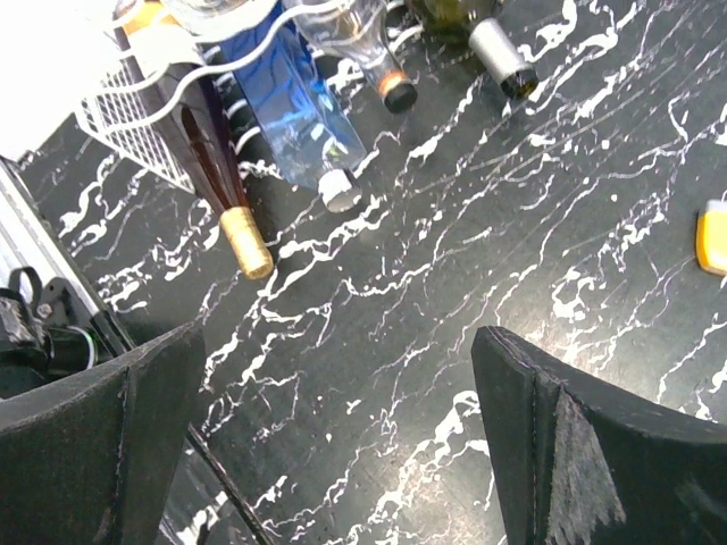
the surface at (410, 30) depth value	0.498 metres
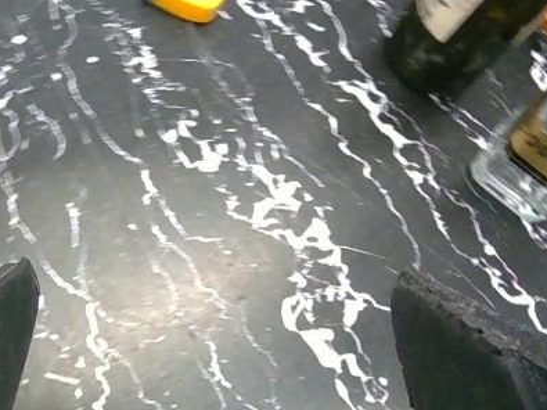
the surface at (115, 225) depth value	0.350 metres
